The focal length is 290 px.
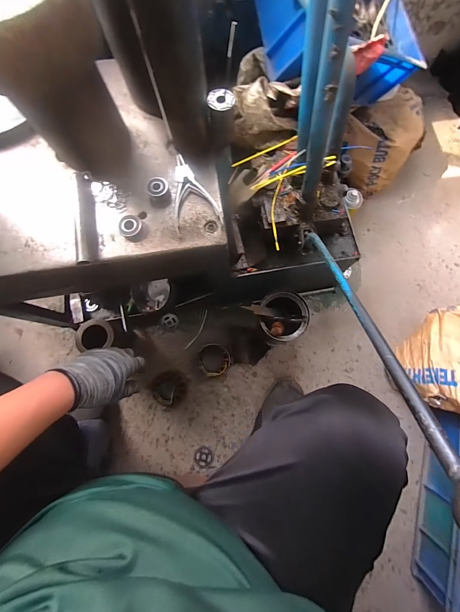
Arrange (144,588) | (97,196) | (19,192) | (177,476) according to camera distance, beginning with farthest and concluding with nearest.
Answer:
(177,476) > (19,192) > (97,196) > (144,588)

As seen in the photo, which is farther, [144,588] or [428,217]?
[428,217]

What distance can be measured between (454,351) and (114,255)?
2.428ft

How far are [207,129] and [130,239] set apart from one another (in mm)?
200

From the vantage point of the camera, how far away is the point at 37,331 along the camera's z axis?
2.768 ft

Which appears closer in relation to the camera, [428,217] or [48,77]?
[48,77]

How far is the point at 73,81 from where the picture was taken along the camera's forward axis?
304 mm

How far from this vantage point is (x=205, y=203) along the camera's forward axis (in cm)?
43.2

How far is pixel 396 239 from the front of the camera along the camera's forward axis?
866mm

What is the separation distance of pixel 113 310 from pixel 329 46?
30.13 inches

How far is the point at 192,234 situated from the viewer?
42.2cm

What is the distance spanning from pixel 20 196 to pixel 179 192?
0.913ft

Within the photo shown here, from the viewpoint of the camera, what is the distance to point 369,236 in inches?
34.10

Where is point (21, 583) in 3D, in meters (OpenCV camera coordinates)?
(-0.168, 0.224, 0.277)

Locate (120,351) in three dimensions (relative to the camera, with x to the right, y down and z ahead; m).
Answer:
(-0.184, 0.071, 0.520)

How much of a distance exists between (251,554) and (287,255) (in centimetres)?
44.6

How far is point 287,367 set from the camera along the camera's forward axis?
0.815 meters

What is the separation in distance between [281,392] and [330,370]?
0.157 meters

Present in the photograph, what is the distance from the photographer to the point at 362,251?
2.807ft

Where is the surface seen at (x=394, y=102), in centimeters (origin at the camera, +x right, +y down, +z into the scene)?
(45.6, -56.6, 71.7)

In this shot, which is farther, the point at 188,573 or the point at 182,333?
the point at 182,333

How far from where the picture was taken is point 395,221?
2.873ft

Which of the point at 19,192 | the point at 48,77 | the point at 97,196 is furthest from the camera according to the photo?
the point at 19,192
